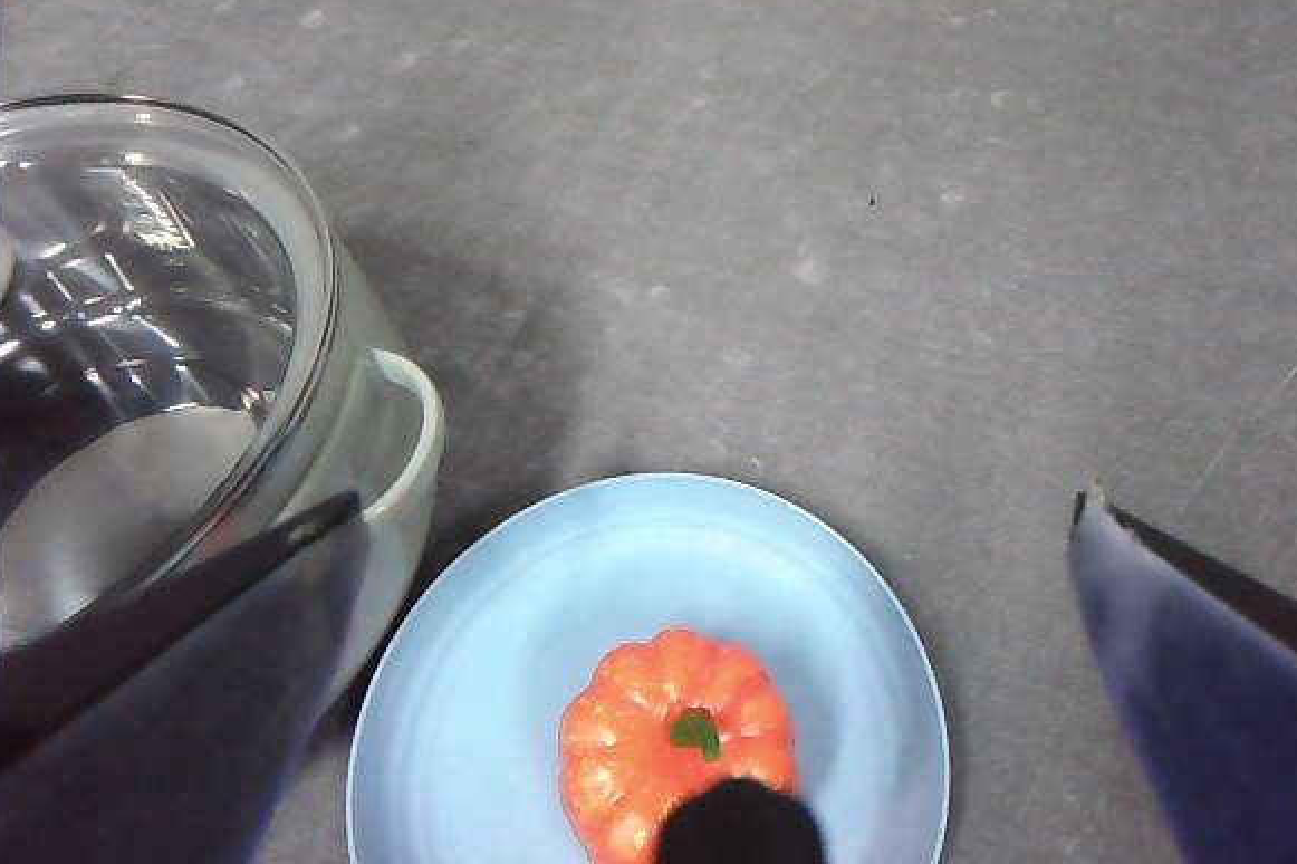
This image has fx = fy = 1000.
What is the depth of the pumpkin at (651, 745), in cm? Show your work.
Actual span ≈ 7.1 cm
Endpoints: (561, 790), (774, 686)
Span in pixels = √((774 - 561)² + (790 - 686)²) = 237 px
Distance from the camera = focal length · actual span / span in pixels = 1000 · 7.1 / 237 = 30.0 cm
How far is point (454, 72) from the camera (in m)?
0.583
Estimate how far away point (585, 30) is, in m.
0.603
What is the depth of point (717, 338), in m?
0.464
